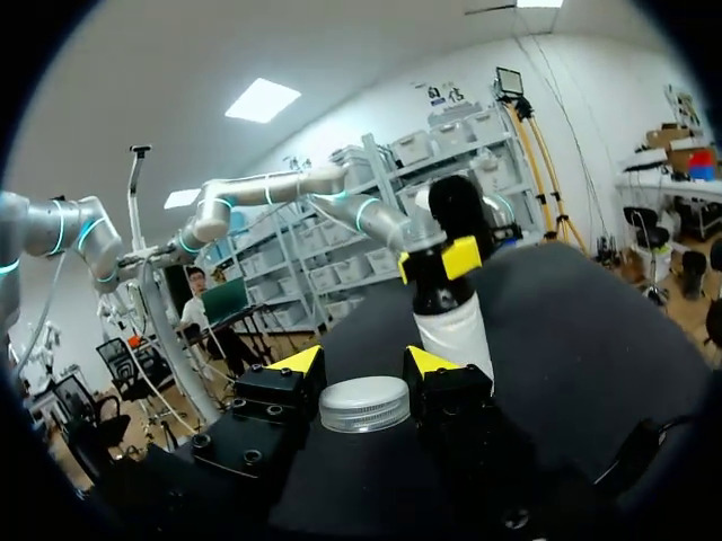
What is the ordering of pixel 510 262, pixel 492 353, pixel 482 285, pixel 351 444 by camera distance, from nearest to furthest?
1. pixel 351 444
2. pixel 492 353
3. pixel 482 285
4. pixel 510 262

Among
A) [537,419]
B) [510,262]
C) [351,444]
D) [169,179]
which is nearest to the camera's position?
[537,419]

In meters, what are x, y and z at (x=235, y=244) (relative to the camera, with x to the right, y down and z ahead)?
(-1.919, -0.310, 3.107)

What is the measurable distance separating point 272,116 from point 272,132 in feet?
1.645

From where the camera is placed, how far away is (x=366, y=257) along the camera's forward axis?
2.307m

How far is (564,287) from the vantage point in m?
0.334

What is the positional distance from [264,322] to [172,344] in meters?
2.509

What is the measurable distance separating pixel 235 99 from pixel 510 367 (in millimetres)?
2696

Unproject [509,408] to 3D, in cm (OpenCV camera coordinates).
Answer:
(14.4, 14.5, 17.6)

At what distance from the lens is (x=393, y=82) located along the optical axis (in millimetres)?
2038

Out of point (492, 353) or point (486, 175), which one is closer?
point (492, 353)

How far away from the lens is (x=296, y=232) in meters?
2.606

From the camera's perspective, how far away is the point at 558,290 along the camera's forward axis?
0.340 meters

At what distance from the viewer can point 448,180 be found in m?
0.259

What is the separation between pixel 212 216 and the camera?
2.050 feet

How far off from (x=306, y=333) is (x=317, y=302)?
0.584m

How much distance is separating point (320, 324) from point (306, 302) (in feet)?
1.063

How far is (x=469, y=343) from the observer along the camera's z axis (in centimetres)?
18.6

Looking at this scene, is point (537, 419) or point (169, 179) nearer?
point (537, 419)

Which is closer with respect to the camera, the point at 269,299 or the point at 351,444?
the point at 351,444

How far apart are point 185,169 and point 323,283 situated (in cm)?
254.5

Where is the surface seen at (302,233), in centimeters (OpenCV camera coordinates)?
(-67.8, -33.6, 247.6)

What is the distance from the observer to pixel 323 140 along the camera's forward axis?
103.03 inches
